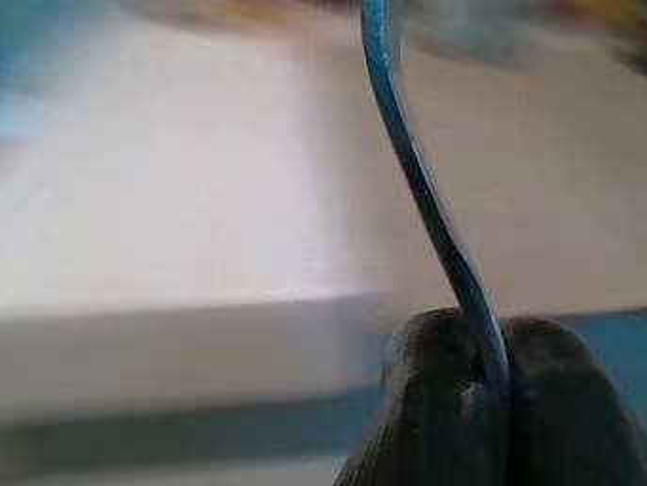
The photo places pixel (587, 450) at a depth of 6.3 centimetres.
Looking through the camera, pixel (177, 278) is about 18.6 centimetres away.
Of the pair pixel (105, 352) and pixel (198, 4), the one farther out is pixel (198, 4).
Depth comparison of pixel (164, 264) and pixel (467, 291): the farther is pixel (164, 264).
From the lens, pixel (551, 224) is about 21.2 centimetres away.
The 3D distance between pixel (164, 264) and pixel (105, 352) comes to 2.7 centimetres.
The segment joining pixel (467, 291) and pixel (177, 278) has a length of 11.6 centimetres.
The estimated distance from pixel (587, 450) to pixel (551, 224) is 15.6 centimetres.
